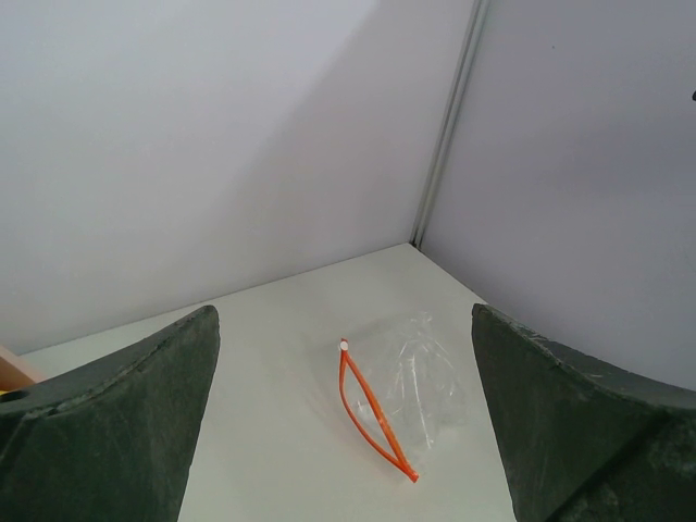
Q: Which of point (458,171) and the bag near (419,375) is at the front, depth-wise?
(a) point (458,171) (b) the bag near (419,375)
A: b
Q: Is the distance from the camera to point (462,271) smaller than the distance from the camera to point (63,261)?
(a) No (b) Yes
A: a
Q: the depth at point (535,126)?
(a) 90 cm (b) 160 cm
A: a
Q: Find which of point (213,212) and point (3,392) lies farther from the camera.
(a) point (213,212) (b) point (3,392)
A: a
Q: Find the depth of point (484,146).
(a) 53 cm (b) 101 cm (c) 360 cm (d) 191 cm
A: b
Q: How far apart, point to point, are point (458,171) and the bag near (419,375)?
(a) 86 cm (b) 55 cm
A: b
